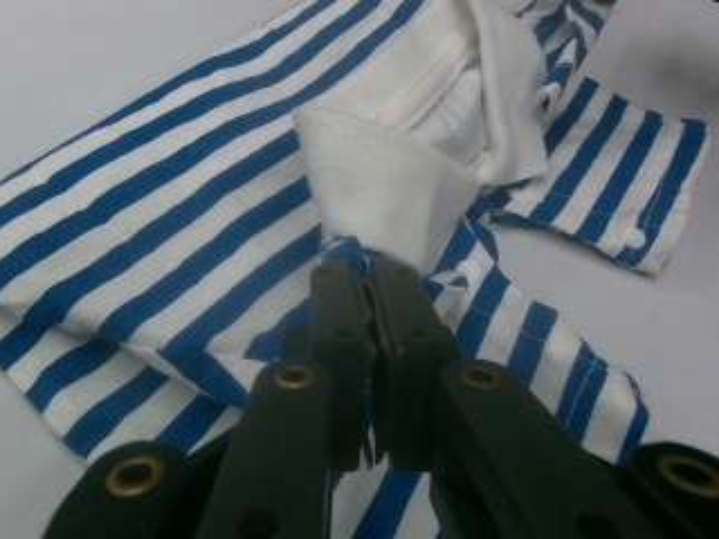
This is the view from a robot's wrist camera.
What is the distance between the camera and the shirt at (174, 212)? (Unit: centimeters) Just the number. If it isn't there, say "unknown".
16.9
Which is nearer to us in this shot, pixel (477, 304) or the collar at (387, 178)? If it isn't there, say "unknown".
collar at (387, 178)
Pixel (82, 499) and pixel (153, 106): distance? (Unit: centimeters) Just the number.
18.8
